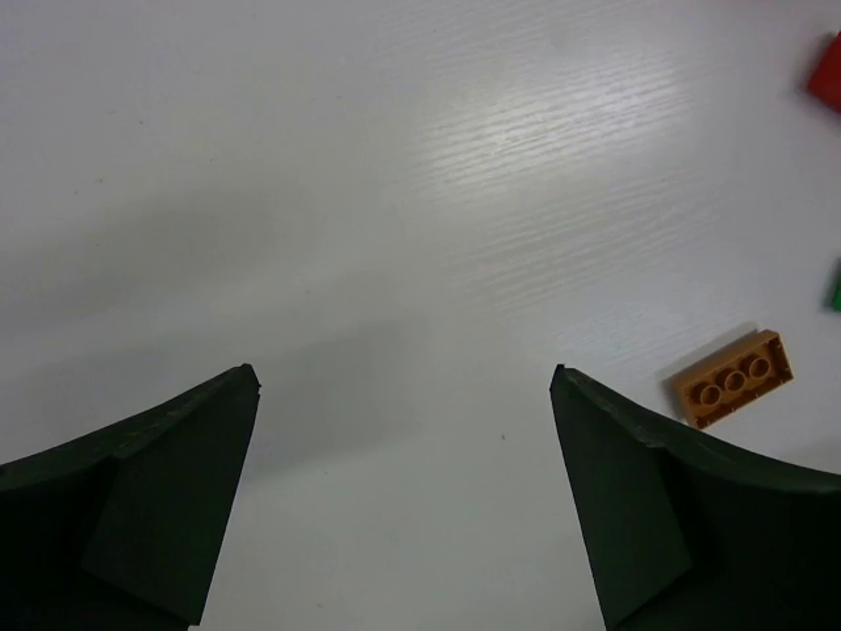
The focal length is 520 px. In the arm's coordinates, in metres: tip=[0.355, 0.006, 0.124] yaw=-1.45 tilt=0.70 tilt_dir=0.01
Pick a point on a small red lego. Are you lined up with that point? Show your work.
Small red lego: at (816, 86)
Where the gripper would land, going straight down: (390, 312)
Offset right in the image ≈ 0.221 m
Offset up in the image ≈ 0.113 m
Image right, in the arm's axes = (cos(yaw), sin(yaw)) = (cos(-1.45), sin(-1.45)) = (0.121, -0.993)
Image up, in the arm's axes = (-sin(yaw), cos(yaw)) = (0.993, 0.121)
Move = offset right × image right + offset up × image up = 0.221 × (0.121, -0.993) + 0.113 × (0.993, 0.121) = (0.139, -0.206) m
Goal = tip + move = (0.355, 0.006) + (0.139, -0.206) = (0.494, -0.200) m
Length of the move = √(0.139² + (-0.206)²) = 0.249 m
Lined up (within 0.02 m)? 0.249 ≥ 0.02, so no
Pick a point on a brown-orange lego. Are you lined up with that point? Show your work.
Brown-orange lego: at (728, 380)
Where the gripper would land, going straight down: (390, 312)
Offset right in the image ≈ 0.190 m
Offset up in the image ≈ -0.044 m
Image right, in the arm's axes = (cos(yaw), sin(yaw)) = (cos(-1.45), sin(-1.45)) = (0.121, -0.993)
Image up, in the arm's axes = (-sin(yaw), cos(yaw)) = (0.993, 0.121)
Move = offset right × image right + offset up × image up = 0.190 × (0.121, -0.993) + (-0.044) × (0.993, 0.121) = (-0.021, -0.194) m
Goal = tip + move = (0.355, 0.006) + (-0.021, -0.194) = (0.334, -0.188) m
Length of the move = √((-0.021)² + (-0.194)²) = 0.195 m
Lined up (within 0.02 m)? 0.195 ≥ 0.02, so no
